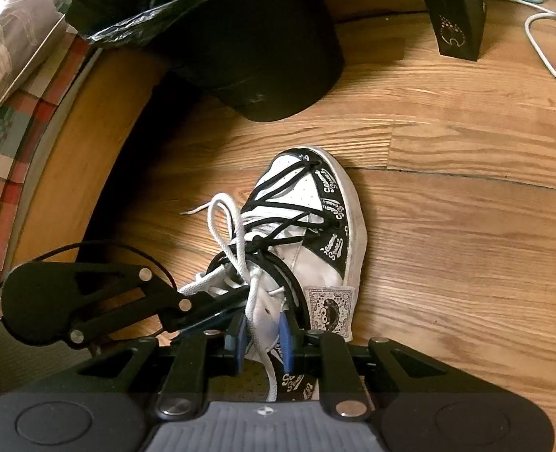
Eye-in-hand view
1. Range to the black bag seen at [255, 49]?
27.0 cm.
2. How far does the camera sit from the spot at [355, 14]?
38.9 cm.
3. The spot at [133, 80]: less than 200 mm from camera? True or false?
False.
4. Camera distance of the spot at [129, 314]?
13.2 cm.
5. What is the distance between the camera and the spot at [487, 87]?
24.0 cm.
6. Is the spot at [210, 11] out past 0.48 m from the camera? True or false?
False.
